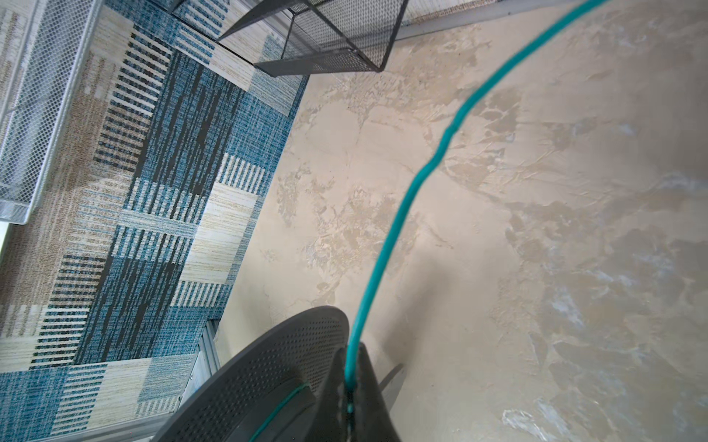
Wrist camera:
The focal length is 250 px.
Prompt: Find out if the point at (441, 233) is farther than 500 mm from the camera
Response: no

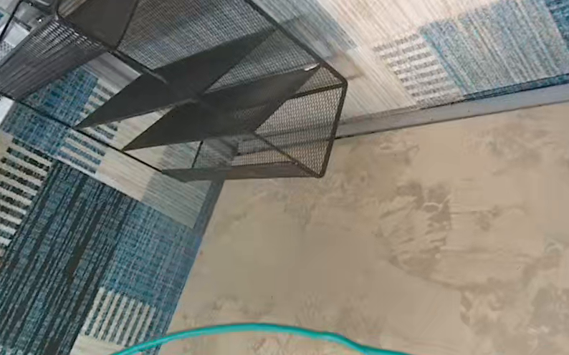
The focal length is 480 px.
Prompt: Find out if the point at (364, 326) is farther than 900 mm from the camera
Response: no

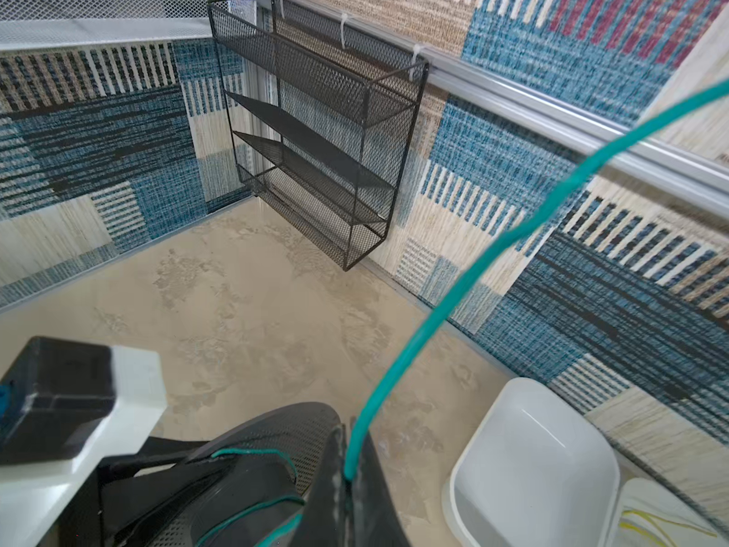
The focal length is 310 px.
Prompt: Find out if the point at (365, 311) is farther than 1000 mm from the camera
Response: no

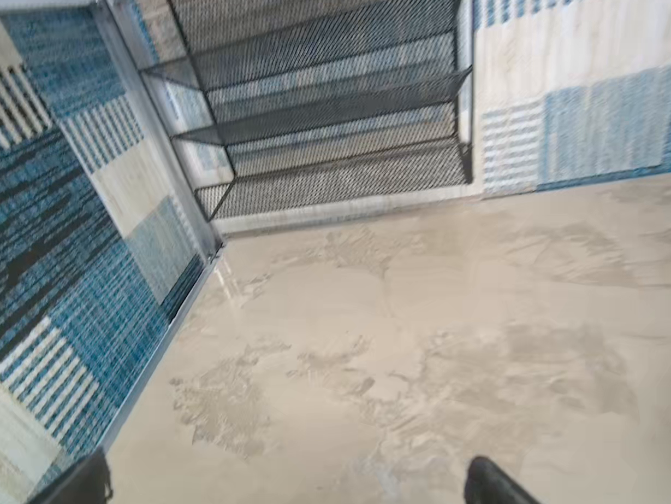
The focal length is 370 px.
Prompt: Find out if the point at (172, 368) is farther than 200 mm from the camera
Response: yes

